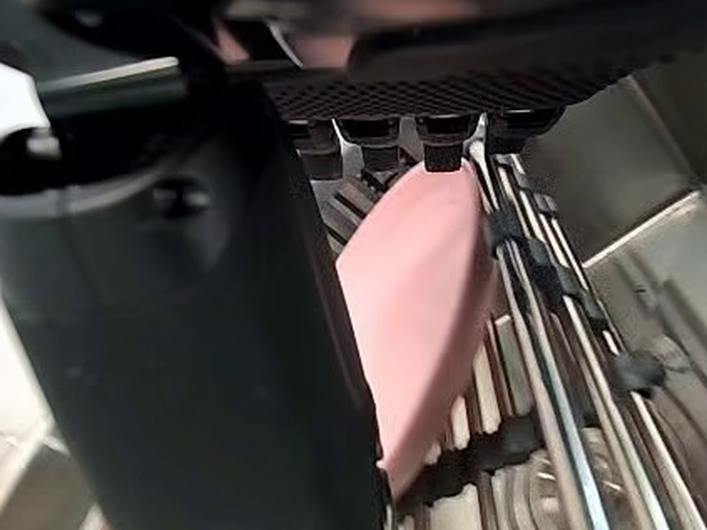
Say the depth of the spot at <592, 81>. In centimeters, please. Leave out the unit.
6.5
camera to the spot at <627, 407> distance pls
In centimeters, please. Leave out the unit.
10.6
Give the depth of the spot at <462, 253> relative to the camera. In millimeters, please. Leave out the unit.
170
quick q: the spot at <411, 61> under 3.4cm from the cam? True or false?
False
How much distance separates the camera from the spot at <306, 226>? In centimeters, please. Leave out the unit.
6.4
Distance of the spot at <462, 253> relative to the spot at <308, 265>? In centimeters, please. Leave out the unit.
11.6
